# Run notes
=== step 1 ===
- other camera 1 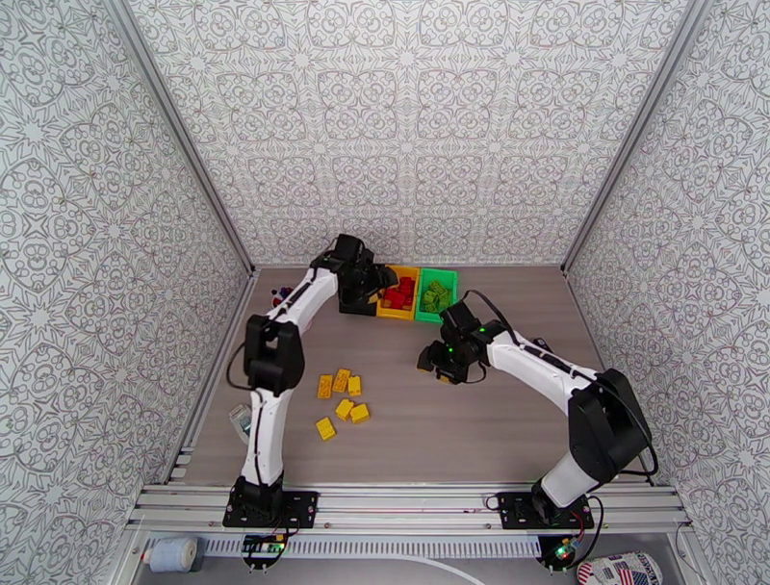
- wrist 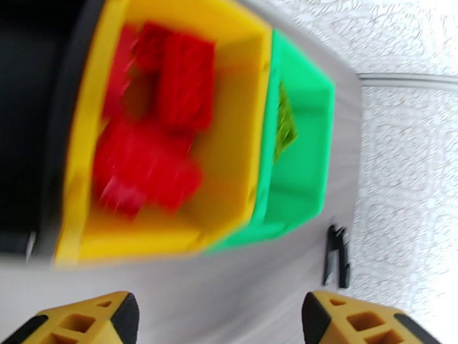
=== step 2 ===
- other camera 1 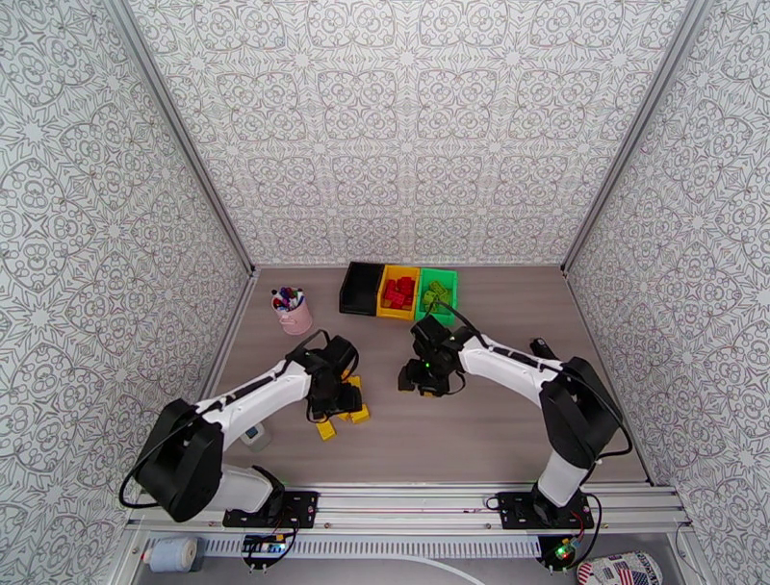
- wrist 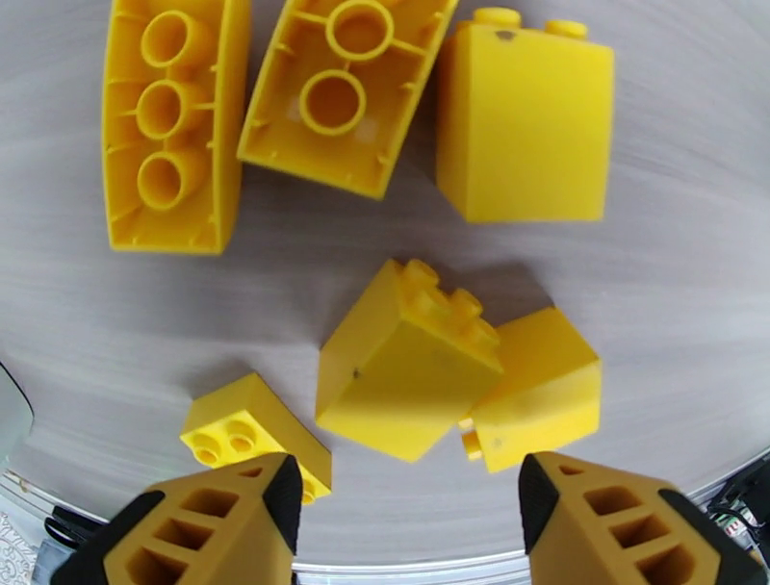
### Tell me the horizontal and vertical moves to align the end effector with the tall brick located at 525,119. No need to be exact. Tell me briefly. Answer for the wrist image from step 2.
You'd go 2 cm to the right and 8 cm up.

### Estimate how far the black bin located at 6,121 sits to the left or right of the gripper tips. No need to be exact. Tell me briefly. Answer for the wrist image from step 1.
About 13 cm to the left.

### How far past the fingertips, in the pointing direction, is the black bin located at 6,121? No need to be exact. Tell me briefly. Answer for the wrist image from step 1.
Around 7 cm to go.

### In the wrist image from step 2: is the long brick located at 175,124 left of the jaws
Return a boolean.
true

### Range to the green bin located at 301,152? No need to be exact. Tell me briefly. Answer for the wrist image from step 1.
Roughly 28 cm.

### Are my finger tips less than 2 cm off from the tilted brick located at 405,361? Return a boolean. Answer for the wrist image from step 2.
false

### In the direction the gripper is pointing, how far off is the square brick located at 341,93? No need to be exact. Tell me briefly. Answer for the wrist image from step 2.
It's 3 cm.

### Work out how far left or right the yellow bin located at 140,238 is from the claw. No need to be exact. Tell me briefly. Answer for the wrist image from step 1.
It's 5 cm to the left.

